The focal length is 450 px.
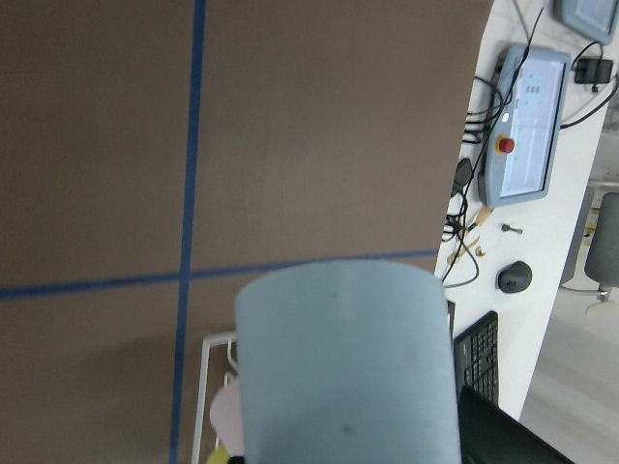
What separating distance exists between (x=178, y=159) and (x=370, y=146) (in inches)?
8.91

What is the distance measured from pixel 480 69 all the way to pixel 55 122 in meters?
0.555

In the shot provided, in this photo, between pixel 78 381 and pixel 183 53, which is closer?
pixel 183 53

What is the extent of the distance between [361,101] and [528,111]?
41.5cm

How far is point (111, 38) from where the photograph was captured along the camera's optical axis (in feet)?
1.138

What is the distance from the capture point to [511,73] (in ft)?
2.209

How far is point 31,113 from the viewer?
0.352 m

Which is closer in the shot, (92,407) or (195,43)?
(195,43)

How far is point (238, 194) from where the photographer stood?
484 mm

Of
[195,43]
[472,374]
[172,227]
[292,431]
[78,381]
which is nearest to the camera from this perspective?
[292,431]

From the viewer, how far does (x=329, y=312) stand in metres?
0.120

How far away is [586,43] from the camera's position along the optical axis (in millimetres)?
757

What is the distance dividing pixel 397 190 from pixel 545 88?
0.364 meters

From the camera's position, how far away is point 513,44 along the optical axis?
2.153 ft

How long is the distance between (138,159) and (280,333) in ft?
1.112

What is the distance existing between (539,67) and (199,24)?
1.900 feet

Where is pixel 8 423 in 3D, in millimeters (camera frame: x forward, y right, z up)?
(520, -354, -227)

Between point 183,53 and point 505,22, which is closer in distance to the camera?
point 183,53

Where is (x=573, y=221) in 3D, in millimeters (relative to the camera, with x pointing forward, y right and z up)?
(1031, 606, 20)

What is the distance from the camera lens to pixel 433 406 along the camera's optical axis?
123 mm

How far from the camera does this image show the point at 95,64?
352 mm

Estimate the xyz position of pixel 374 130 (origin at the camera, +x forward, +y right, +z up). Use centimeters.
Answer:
(52.2, 7.5, 11.6)

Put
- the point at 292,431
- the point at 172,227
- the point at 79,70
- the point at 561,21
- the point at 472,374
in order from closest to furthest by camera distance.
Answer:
the point at 292,431
the point at 79,70
the point at 172,227
the point at 561,21
the point at 472,374
